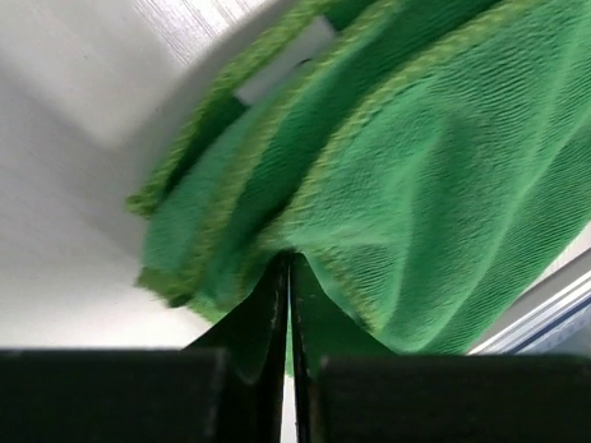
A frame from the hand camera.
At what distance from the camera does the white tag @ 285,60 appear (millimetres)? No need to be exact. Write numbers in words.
one hundred twelve millimetres
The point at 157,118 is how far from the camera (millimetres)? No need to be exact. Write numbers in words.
one hundred five millimetres
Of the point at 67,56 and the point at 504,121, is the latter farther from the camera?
yes
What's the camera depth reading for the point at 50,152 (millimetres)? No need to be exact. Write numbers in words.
ninety-eight millimetres
